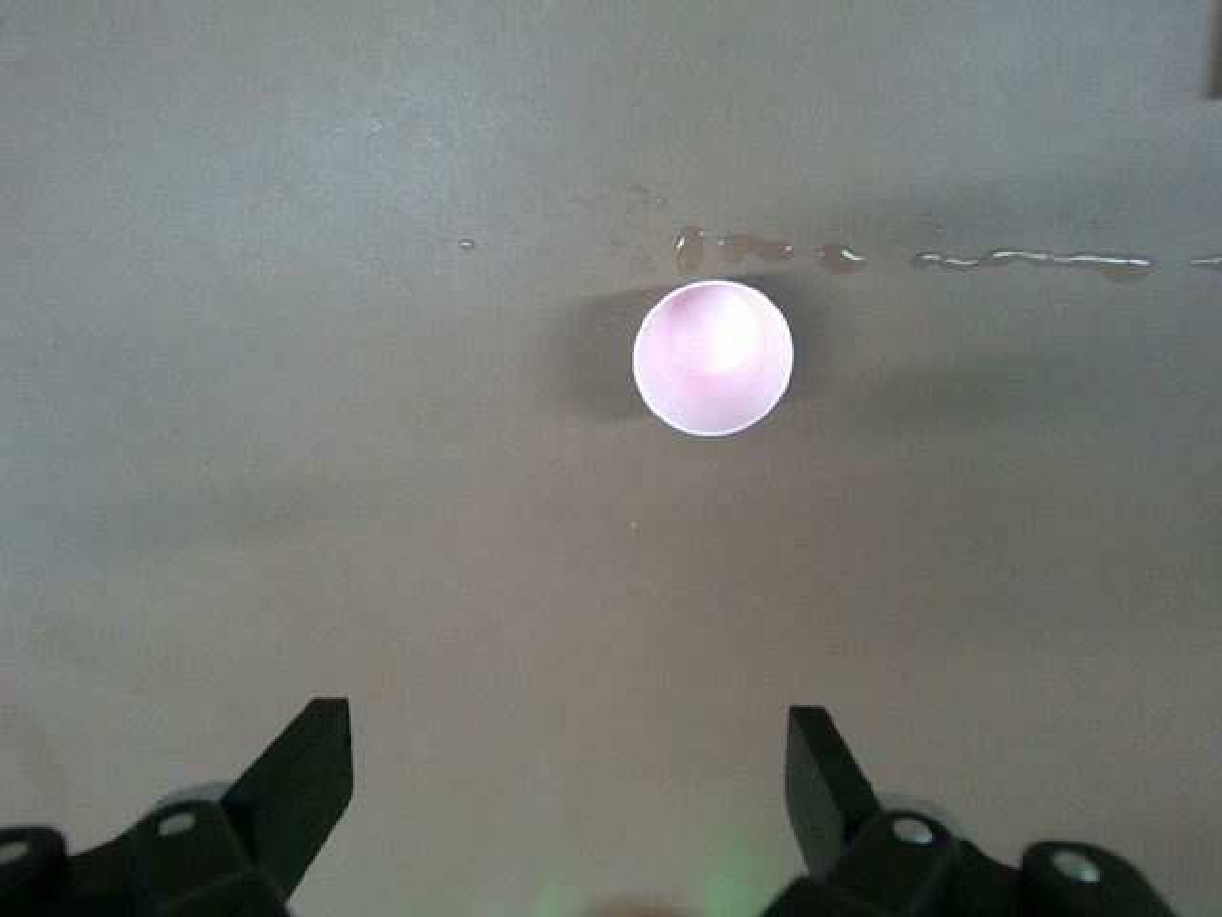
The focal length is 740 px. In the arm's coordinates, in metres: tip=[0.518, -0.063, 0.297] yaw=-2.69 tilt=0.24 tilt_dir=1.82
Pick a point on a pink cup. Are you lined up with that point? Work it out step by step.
Pink cup: at (715, 344)
Spot straight below the gripper: (623, 408)
Offset right in the picture ≈ 0.055 m
Offset up in the picture ≈ 0.041 m
Picture right, in the arm's axes = (cos(yaw), sin(yaw)) = (cos(-2.69), sin(-2.69)) = (-0.900, -0.436)
Picture up, in the arm's axes = (-sin(yaw), cos(yaw)) = (0.436, -0.900)
Move = offset right · picture right + offset up · picture up = 0.055 · (-0.900, -0.436) + 0.041 · (0.436, -0.900) = (-0.032, -0.061) m
New position = tip + move = (0.518, -0.063) + (-0.032, -0.061) = (0.486, -0.124) m
Distance to move = √((-0.032)² + (-0.061)²) = 0.069 m
Lined up (within 0.02 m)? 0.069 ≥ 0.02, so no
